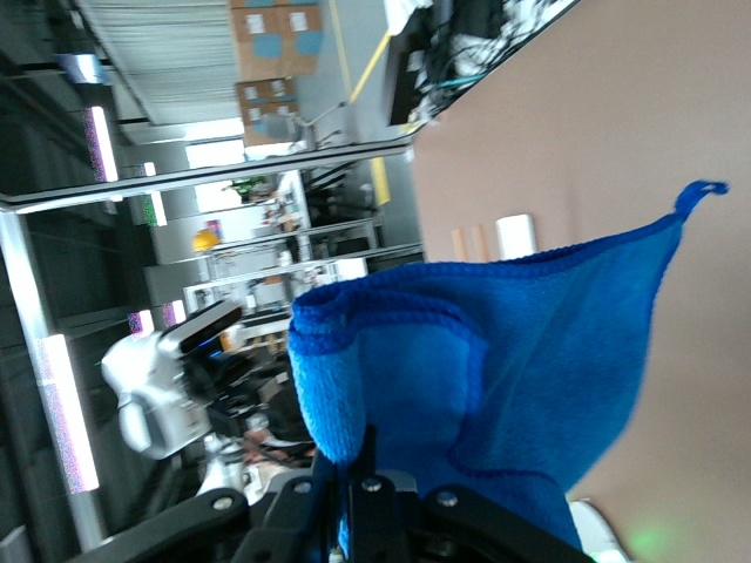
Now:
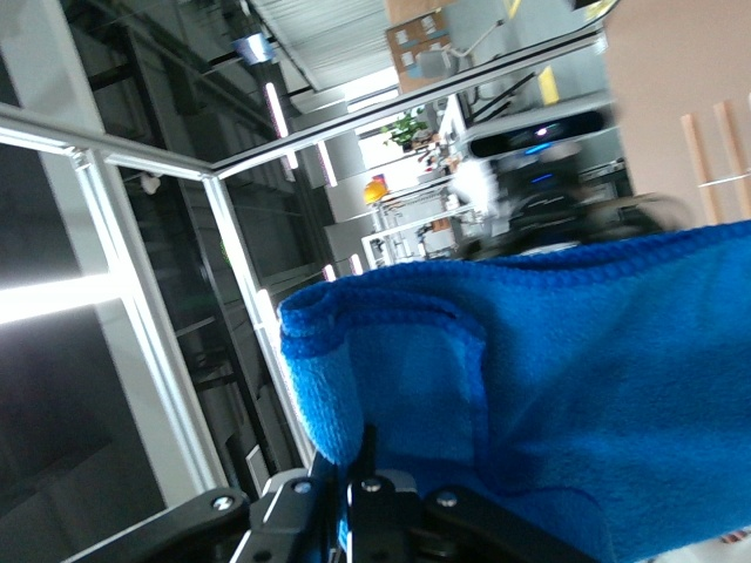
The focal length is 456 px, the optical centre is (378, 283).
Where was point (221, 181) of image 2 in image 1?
[20, 216]
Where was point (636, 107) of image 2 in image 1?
[432, 209]
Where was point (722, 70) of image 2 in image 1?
[482, 199]
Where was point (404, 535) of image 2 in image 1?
on the gripper
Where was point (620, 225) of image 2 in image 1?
hidden
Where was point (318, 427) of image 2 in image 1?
moved
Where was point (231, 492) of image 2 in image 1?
on the gripper
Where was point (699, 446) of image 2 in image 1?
hidden
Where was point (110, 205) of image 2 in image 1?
out of view
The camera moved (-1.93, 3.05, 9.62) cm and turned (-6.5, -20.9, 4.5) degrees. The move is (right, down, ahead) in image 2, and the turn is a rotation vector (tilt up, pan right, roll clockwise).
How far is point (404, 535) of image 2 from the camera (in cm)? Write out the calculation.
Same point in image 1: it moves with the camera, so can't triangulate
Estimated depth ≈ 9.1 cm
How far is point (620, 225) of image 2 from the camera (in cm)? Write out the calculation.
Same point in image 1: hidden, so can't triangulate
Estimated depth ≈ 26.3 cm
